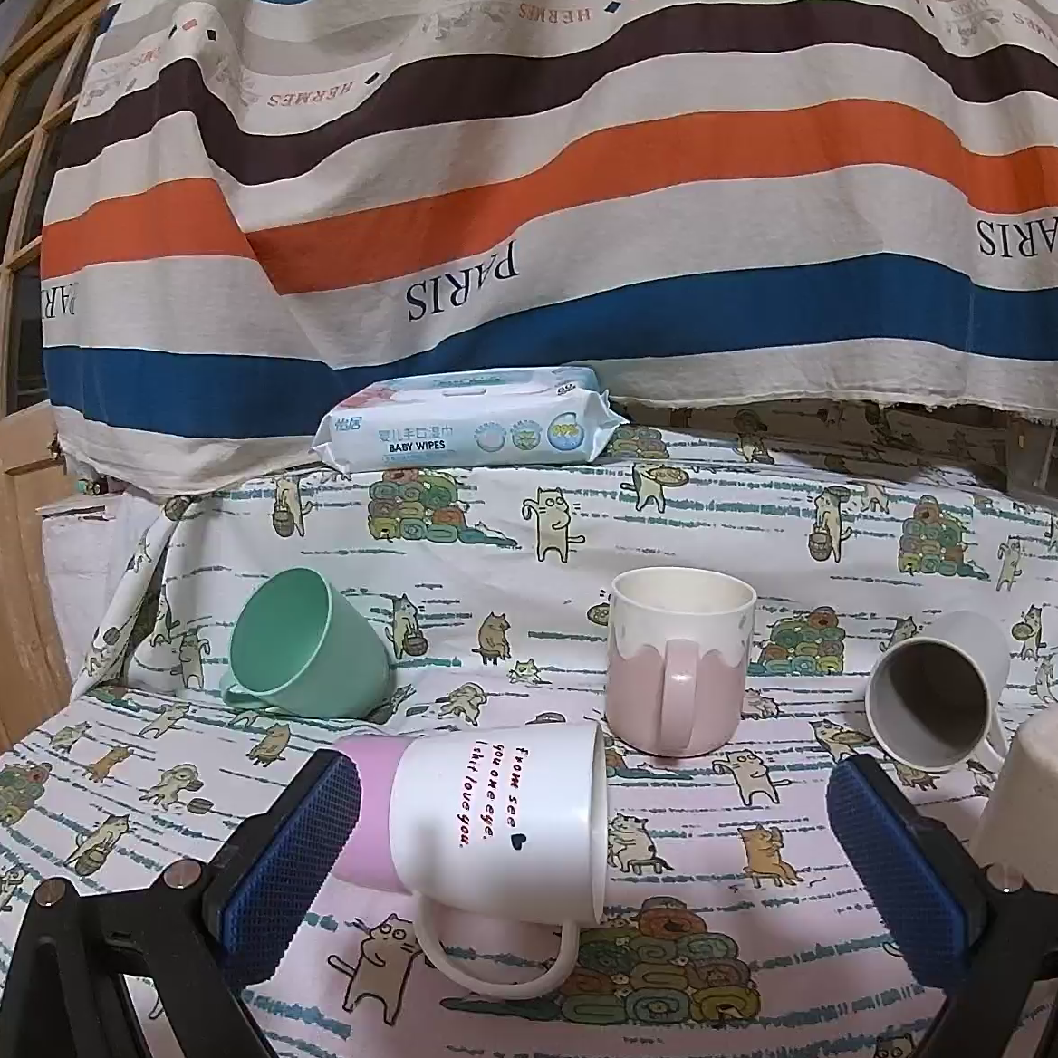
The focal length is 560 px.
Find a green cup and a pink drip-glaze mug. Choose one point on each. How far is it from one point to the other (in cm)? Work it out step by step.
Green cup: pixel (328, 669), depth: about 30.8 cm
Pink drip-glaze mug: pixel (680, 629), depth: about 27.5 cm
Difference in the image plane: about 20.5 cm
Depth difference = 30.8 - 27.5 = 3.3 cm
Distance = sqrt(difference in the image plane^2 + depth difference^2) = sqrt(20.5^2 + 3.3^2) = 20.8 cm
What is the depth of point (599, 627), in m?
0.39
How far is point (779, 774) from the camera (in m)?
0.29
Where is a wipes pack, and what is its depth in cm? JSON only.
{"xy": [549, 412], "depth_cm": 35.1}
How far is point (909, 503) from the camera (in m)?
0.37
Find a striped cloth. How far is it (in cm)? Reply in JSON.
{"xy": [706, 195], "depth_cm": 33.3}
